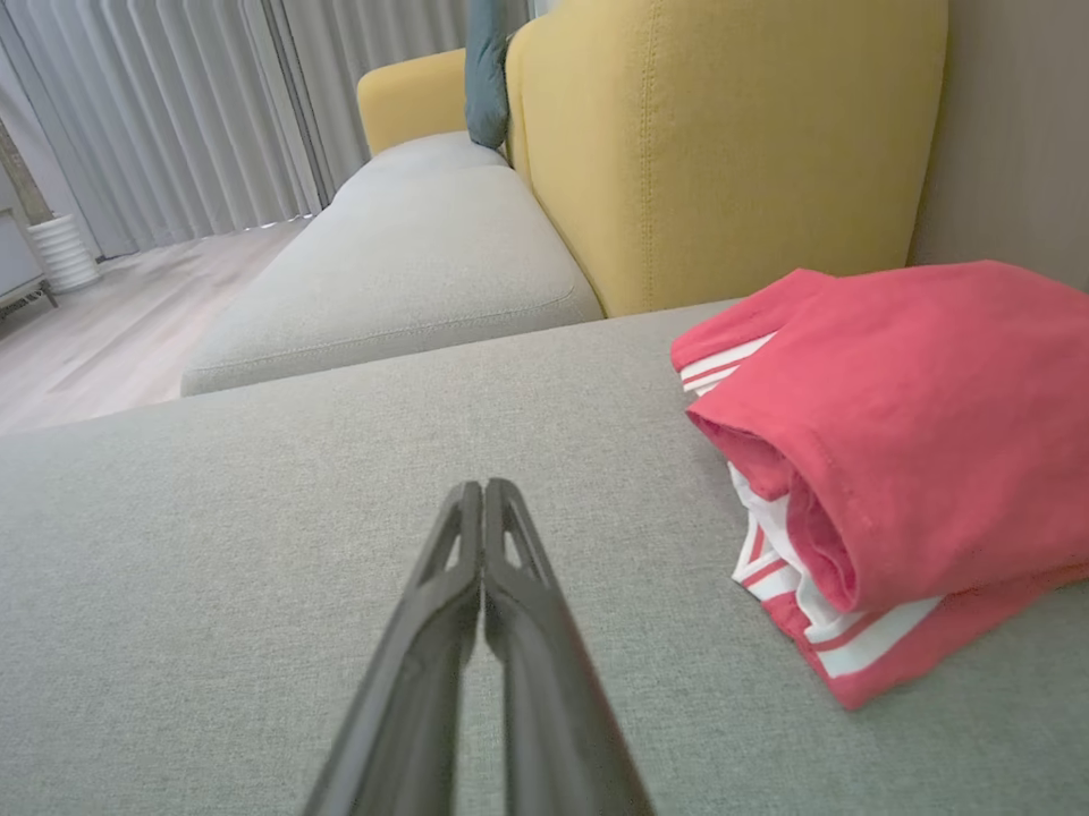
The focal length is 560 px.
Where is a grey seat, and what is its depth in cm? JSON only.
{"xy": [65, 636], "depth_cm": 28.3}
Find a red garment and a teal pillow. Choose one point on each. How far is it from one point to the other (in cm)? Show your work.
Red garment: at (953, 417), depth ≈ 20.2 cm
Teal pillow: at (489, 111), depth ≈ 168.6 cm
Gap across the image ≈ 103.5 cm
Depth gap = 168.6 - 20.2 = 148.4 cm
Distance = sqrt(gap across the image^2 + depth gap^2) = sqrt(103.5^2 + 148.4^2) = 180.9 cm
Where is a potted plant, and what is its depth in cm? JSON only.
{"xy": [55, 234], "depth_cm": 287.9}
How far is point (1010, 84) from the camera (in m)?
0.451
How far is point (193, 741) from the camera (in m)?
0.226
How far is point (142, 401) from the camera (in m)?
1.523
